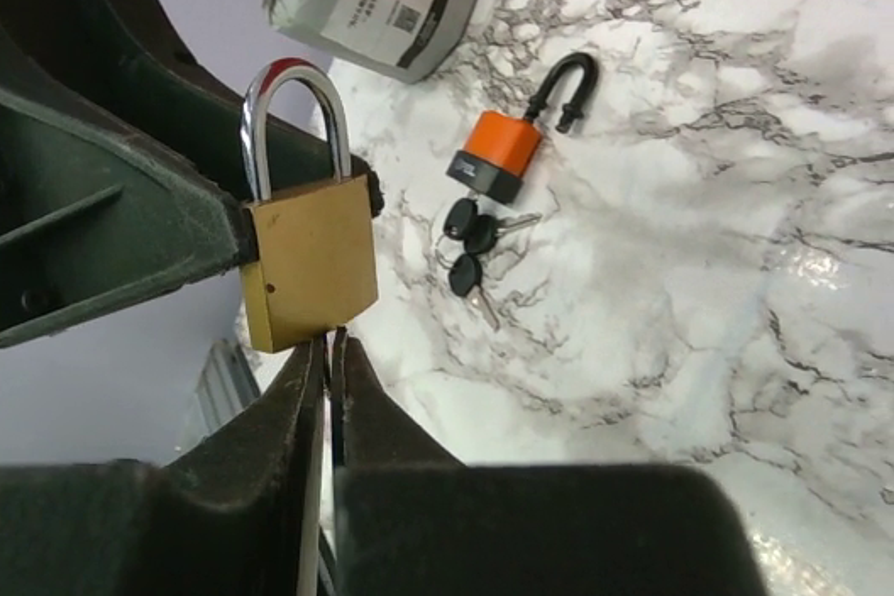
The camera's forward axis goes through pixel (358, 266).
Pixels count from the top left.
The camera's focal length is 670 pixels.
Using the camera's axis convention (x right, y up, z forward), give the vector in millimeters that goes from the gripper's fingertips to the small key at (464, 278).
(64, 13, 214)

